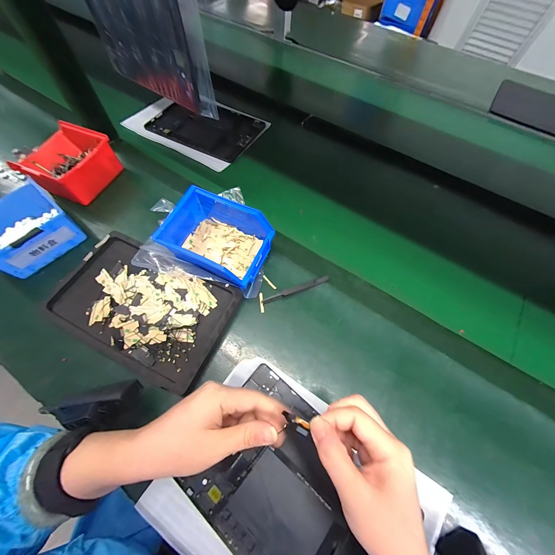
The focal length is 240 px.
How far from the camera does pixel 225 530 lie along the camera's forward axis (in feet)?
0.815

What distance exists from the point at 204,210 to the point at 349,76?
72.6cm

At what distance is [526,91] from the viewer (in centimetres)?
72.2

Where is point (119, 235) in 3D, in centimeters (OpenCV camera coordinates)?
(-27.4, -7.3, 41.0)

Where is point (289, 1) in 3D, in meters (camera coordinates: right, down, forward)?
(0.037, -0.848, 0.725)

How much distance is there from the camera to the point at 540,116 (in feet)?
2.093

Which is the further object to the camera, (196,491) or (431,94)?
(431,94)

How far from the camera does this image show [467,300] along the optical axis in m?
0.392

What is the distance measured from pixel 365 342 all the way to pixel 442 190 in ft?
1.316

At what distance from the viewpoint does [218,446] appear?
0.191 meters

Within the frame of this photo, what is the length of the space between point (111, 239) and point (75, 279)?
8.3cm

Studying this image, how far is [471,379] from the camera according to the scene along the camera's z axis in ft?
1.064

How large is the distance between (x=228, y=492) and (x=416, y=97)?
996 millimetres

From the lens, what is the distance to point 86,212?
1.584 ft

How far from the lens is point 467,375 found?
327 mm

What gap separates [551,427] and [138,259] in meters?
0.613

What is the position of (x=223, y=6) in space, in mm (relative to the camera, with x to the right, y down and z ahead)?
(-271, -1366, 1189)

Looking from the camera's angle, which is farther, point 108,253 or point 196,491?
point 108,253

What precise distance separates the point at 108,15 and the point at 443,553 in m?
0.635

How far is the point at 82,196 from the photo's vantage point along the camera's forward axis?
463mm

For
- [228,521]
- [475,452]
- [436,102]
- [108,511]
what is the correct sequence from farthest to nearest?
[436,102] → [108,511] → [475,452] → [228,521]

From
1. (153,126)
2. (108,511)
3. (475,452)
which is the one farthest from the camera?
(153,126)

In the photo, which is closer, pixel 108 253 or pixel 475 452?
pixel 475 452
